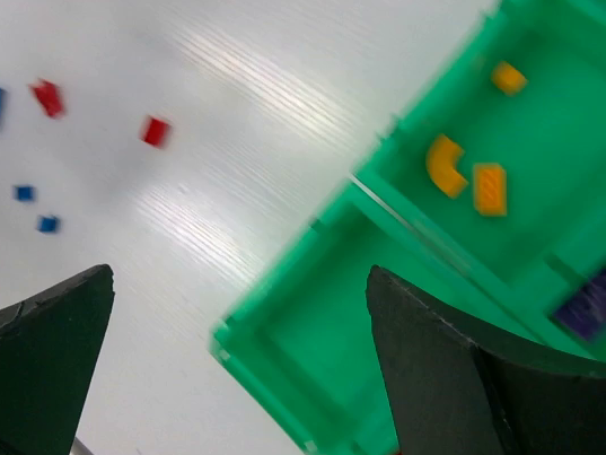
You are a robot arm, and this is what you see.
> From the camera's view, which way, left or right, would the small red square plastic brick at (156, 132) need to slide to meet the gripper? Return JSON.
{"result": "right"}
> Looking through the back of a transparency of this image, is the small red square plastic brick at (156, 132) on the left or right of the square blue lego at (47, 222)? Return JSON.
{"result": "left"}
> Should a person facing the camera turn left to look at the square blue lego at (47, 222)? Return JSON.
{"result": "no"}
